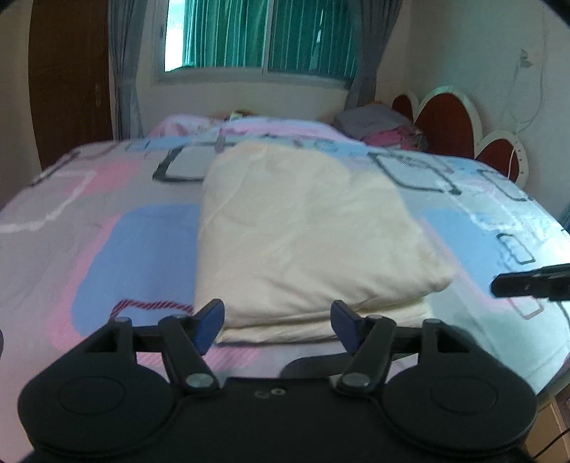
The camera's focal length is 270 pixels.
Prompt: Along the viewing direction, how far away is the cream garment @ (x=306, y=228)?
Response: about 25.3 cm

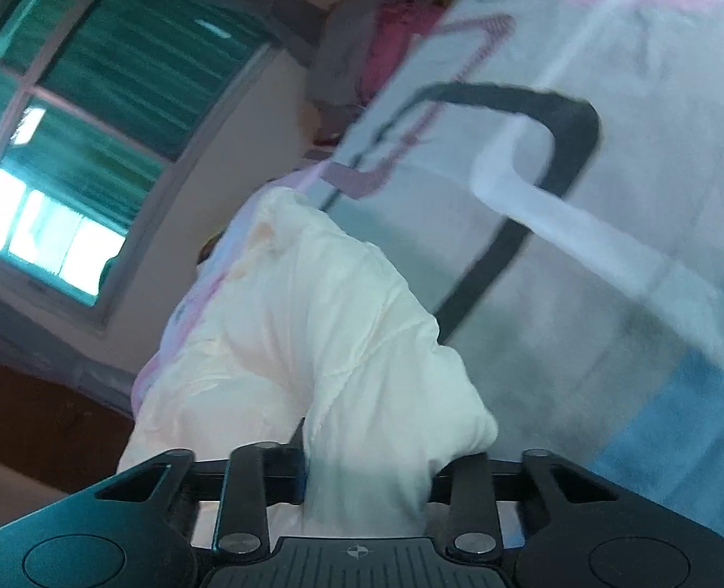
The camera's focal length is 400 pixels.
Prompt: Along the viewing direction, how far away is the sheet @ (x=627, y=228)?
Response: about 15.2 cm

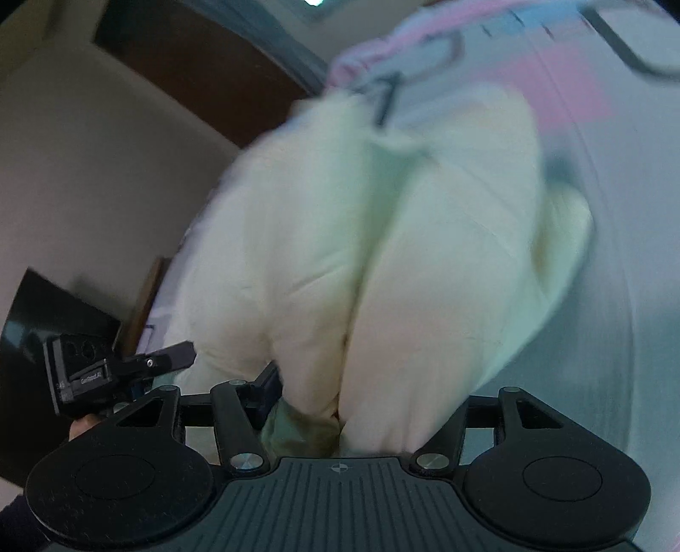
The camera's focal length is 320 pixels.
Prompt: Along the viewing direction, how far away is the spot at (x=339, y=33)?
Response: about 137.0 cm

